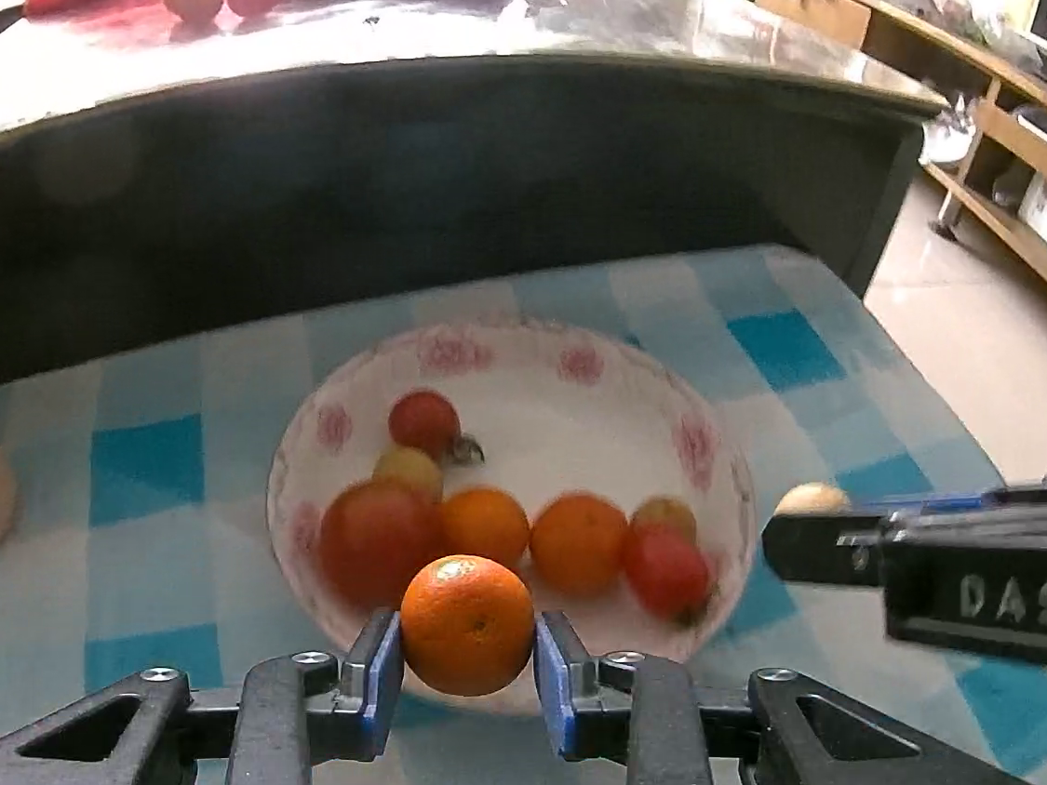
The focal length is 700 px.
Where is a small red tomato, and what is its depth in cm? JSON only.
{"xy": [668, 575], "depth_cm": 22.0}
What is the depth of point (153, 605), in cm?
24.4
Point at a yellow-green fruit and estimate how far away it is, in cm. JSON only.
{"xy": [415, 461], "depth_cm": 25.9}
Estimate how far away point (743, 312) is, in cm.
36.9
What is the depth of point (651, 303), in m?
0.366
